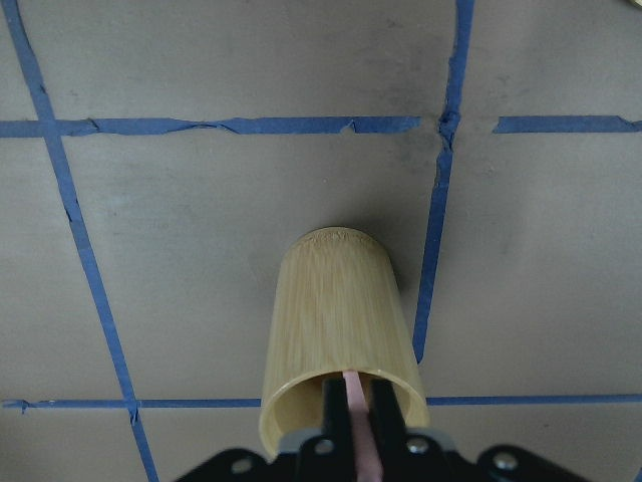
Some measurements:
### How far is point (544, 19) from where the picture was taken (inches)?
About 9.7 in.

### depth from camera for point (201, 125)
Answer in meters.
About 0.273 m.

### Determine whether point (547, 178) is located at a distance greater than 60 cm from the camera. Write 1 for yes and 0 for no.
0

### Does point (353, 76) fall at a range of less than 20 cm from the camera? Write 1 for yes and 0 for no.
0

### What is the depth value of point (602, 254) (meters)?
About 0.320 m.

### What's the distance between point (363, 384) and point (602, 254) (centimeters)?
About 21.1 cm.

